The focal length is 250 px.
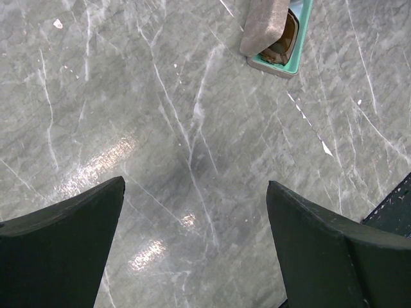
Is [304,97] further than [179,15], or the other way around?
[304,97]

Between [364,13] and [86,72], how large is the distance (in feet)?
1.284

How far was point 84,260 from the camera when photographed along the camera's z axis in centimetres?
10.2

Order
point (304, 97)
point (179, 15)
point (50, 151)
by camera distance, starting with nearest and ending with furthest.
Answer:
point (50, 151) < point (179, 15) < point (304, 97)

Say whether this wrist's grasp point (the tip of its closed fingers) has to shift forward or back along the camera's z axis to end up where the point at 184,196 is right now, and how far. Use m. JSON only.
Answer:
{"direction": "forward", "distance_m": 0.151}

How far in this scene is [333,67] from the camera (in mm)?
348

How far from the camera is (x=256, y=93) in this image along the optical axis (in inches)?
12.71

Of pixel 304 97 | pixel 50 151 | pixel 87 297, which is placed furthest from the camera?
pixel 304 97

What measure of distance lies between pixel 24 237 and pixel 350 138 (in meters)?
0.383

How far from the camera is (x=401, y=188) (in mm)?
366

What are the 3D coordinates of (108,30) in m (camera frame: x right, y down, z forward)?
(-0.111, -0.144, 0.287)

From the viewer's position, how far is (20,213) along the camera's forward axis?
26.4cm

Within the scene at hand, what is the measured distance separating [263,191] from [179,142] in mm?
123

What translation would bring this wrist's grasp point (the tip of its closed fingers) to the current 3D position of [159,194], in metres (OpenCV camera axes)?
(-0.047, 0.027, 0.145)

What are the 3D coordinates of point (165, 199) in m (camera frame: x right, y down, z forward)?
(-0.046, 0.052, 0.296)

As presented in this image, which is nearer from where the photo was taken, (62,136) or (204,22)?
(62,136)

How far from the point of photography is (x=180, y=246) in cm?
29.8

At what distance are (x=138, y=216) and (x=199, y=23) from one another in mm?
245

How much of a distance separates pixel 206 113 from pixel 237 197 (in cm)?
11.2

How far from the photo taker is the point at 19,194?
26.4 centimetres

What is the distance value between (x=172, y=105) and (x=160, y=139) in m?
0.044

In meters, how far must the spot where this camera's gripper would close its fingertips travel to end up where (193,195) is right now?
0.157

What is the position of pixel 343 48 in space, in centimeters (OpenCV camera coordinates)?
(19.6, -15.2, 35.2)

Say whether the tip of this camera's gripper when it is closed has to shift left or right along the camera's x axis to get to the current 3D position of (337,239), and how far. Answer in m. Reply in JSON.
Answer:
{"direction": "right", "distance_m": 0.043}

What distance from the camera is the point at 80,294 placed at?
0.099 m

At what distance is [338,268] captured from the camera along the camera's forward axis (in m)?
0.069

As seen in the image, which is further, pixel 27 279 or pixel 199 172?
pixel 199 172
